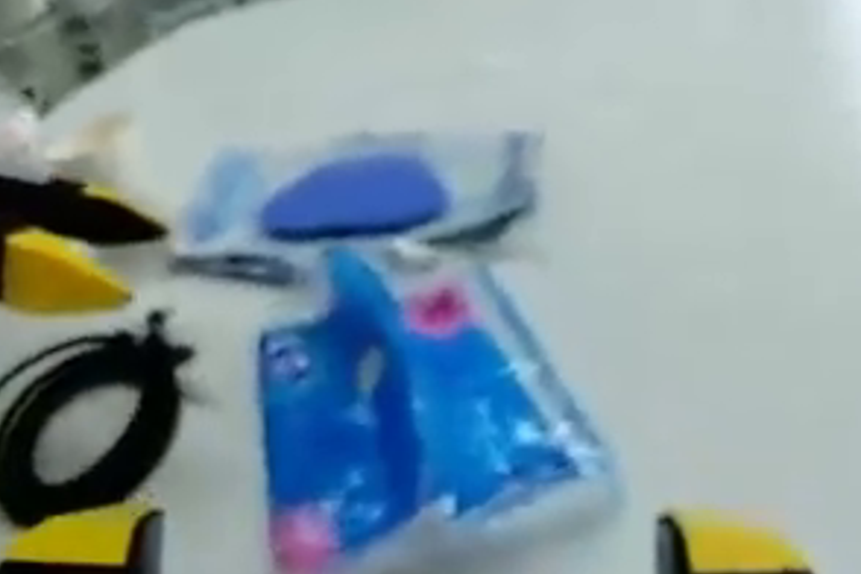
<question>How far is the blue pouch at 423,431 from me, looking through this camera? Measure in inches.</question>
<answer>7.0 in</answer>
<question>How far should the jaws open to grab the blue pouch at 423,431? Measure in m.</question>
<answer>0.107 m</answer>
